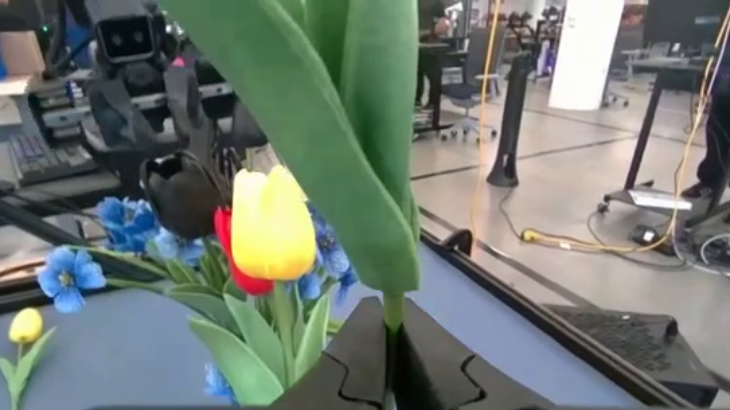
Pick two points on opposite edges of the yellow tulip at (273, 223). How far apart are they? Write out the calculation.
True span ≈ 3.1 cm
Edges: (231, 223), (312, 223)
Span in the image = 312 − 231 = 81 px
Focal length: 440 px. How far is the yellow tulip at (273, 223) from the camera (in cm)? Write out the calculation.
Distance from the camera = focal length × true span ÷ span in the image = 440 × 3.1 ÷ 81 = 16.8 cm
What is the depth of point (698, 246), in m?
2.61
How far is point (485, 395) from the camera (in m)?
0.06
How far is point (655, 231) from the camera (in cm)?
277.8
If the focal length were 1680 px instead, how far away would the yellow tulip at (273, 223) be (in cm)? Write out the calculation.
Distance from the camera = focal length × true span ÷ span in the image = 1680 × 3.1 ÷ 81 = 64.3 cm
